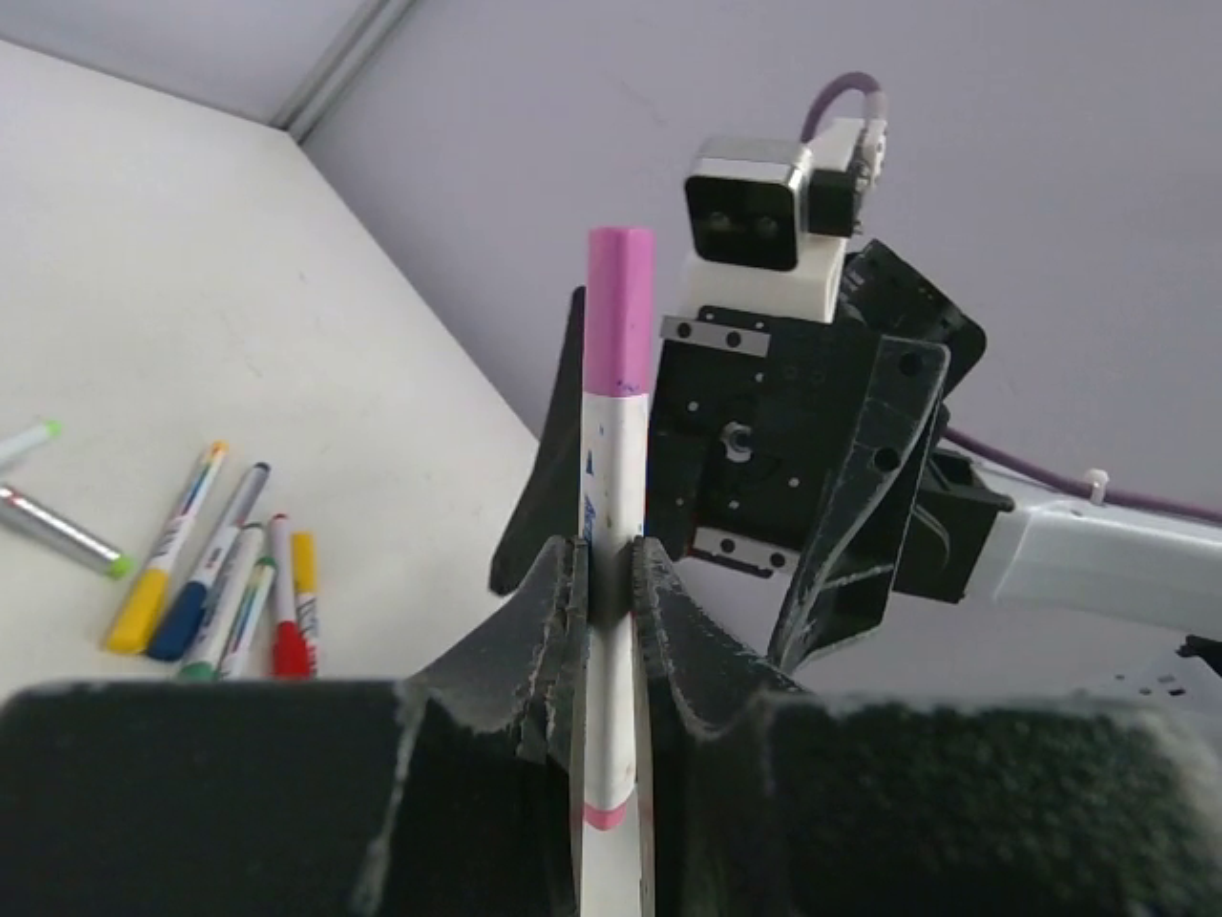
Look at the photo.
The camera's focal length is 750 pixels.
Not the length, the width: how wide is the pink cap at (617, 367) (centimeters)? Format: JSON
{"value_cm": 1.2}
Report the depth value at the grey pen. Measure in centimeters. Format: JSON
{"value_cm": 29.8}
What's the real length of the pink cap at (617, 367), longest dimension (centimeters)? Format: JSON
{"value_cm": 2.9}
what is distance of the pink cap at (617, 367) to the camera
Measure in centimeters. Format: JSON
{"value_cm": 13.4}
